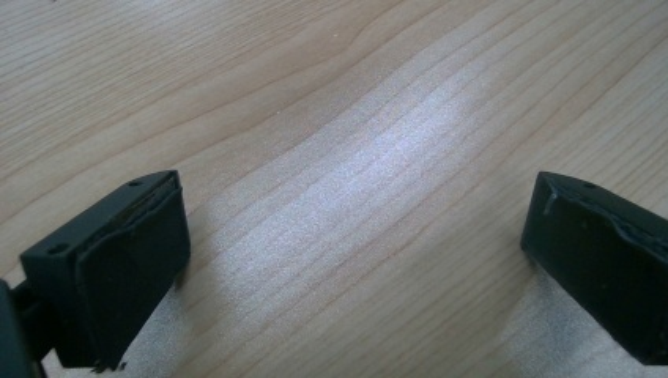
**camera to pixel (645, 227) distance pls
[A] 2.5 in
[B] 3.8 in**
A

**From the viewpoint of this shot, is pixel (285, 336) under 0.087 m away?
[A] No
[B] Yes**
A

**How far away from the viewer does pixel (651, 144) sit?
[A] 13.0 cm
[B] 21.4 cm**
A

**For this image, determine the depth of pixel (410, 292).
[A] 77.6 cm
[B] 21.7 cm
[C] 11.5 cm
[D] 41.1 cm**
C

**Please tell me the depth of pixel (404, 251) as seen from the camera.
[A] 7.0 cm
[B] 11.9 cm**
B

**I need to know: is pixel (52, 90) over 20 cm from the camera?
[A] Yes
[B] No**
B

